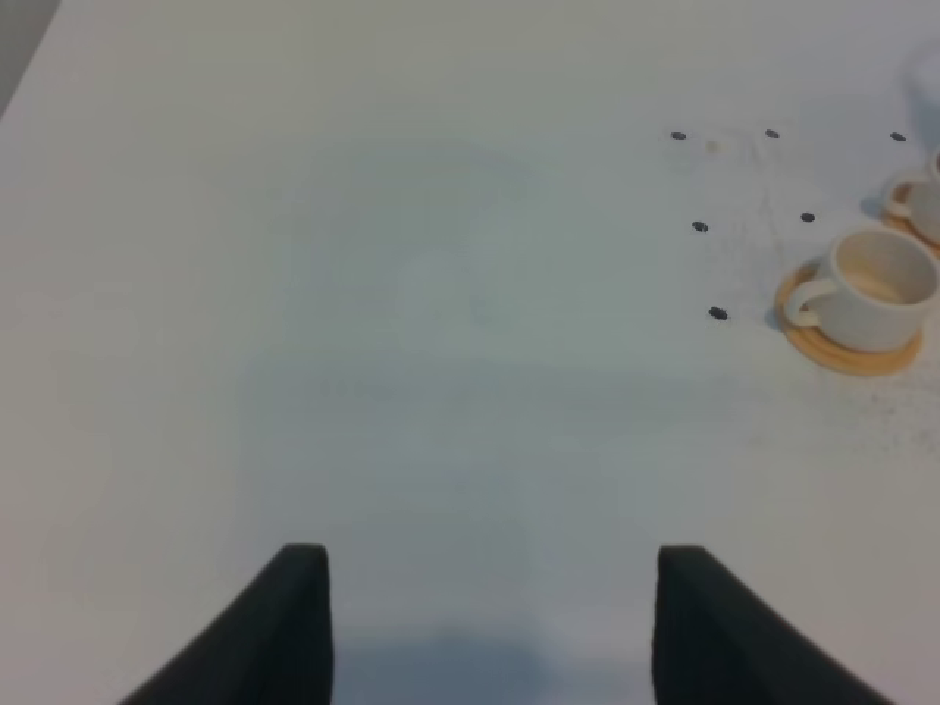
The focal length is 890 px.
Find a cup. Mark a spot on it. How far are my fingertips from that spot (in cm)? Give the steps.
Where the fingertips would meet: at (502, 575), depth ≈ 12.4 cm
Cup: at (870, 297), depth ≈ 37.8 cm
Ahead = object depth − fingertip depth = 37.8 − 12.4 = 25.4 cm
Right of the fingertips ≈ 16.2 cm
Down from the fingertips ≈ -5.6 cm
Total distance = √(ahead² + right² + down²) = √(25.4² + 16.2² + (-5.6)²) = 30.6 cm
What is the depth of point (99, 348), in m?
0.39
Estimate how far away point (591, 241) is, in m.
0.45
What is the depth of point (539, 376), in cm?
39.5
